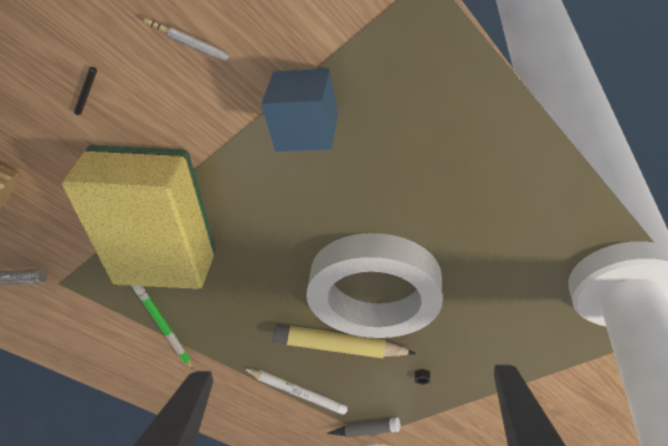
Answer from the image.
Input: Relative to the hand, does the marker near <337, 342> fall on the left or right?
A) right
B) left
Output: B)
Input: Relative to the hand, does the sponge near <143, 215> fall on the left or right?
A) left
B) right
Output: A)
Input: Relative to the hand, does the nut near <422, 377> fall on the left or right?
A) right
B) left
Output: A)
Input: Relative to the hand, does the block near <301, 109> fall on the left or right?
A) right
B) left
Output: B)
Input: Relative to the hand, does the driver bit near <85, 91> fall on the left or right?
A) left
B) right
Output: A)
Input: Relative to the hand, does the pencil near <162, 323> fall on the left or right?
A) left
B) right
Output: A)
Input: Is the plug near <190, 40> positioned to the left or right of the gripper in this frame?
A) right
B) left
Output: B)
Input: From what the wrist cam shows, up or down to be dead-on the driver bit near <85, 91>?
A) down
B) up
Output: B)
